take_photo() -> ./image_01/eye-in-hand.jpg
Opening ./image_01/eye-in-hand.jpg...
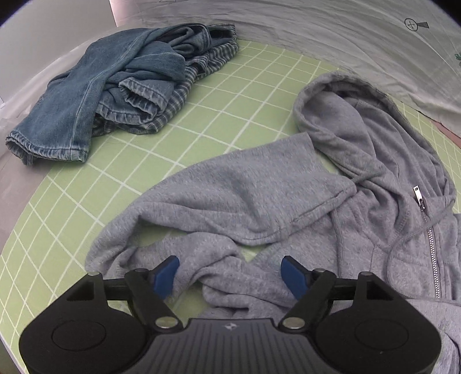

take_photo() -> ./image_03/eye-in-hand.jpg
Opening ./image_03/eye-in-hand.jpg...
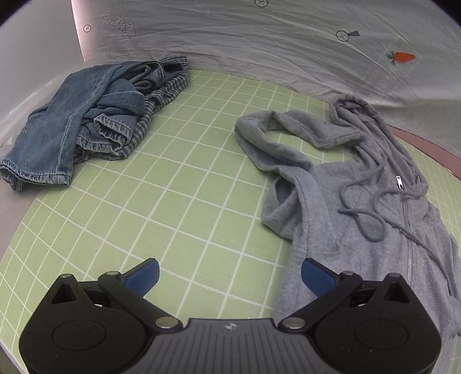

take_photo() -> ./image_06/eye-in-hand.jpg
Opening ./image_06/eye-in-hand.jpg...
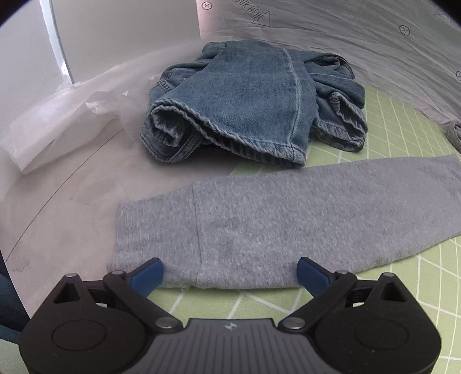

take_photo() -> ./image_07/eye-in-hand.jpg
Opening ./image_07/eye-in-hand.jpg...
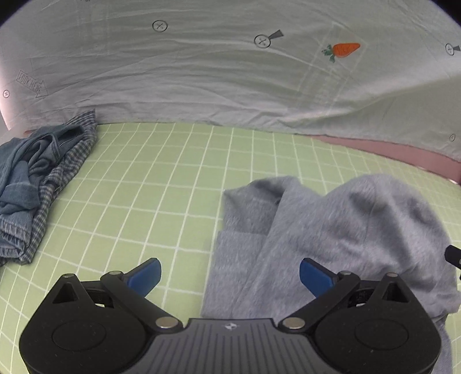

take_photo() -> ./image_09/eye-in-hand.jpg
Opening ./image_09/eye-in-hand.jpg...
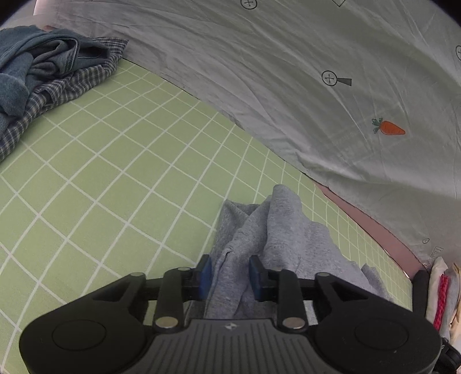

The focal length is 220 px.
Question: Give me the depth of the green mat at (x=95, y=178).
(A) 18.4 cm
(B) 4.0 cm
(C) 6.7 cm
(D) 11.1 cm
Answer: A

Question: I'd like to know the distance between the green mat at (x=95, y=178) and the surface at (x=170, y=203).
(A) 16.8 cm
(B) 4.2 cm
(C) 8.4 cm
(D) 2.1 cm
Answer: C

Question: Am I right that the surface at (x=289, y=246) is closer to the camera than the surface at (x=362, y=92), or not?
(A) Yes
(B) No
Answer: A

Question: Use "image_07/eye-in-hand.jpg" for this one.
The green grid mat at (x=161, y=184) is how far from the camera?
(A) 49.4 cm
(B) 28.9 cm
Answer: B

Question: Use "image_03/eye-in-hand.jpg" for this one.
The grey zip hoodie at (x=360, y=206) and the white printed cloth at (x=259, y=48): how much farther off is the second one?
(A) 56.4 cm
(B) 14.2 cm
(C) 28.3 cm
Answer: B

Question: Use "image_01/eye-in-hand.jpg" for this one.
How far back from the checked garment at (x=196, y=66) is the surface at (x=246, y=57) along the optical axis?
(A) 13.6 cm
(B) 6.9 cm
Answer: B

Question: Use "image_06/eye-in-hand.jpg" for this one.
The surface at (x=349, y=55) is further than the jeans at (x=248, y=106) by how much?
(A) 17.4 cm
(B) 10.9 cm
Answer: A

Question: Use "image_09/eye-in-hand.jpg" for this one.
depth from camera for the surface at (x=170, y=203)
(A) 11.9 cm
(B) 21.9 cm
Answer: B

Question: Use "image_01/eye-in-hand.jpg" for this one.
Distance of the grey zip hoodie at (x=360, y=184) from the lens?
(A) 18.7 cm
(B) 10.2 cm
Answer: A

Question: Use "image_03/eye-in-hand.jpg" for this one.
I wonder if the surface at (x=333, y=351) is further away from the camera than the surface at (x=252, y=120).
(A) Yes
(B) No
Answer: B

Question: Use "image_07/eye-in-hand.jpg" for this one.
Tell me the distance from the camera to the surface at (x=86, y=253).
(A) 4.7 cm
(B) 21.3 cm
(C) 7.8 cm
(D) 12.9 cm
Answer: B

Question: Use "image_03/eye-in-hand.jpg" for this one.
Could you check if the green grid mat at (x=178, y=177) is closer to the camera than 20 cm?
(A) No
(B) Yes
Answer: A

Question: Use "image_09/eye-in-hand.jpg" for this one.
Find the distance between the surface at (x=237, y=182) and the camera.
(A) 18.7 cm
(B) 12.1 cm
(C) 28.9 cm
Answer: C

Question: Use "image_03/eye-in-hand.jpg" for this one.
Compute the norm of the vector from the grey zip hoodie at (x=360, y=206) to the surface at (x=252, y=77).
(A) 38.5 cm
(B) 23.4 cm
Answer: A

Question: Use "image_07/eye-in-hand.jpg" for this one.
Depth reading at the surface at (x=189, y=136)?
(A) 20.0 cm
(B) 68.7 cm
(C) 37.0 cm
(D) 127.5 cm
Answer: C

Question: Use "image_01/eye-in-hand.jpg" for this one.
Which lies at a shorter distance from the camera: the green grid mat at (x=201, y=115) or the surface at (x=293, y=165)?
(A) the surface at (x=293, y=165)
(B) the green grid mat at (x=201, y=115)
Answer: A

